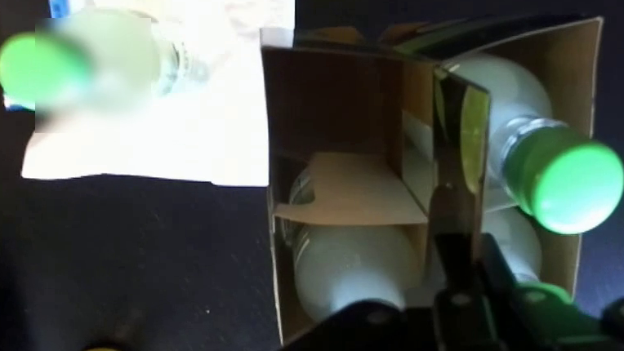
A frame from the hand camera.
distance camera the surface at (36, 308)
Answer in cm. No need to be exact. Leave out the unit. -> 42
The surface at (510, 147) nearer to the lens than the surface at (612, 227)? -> yes
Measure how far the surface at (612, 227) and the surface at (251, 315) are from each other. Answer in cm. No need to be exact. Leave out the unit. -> 25
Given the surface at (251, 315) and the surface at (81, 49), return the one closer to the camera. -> surface at (81, 49)
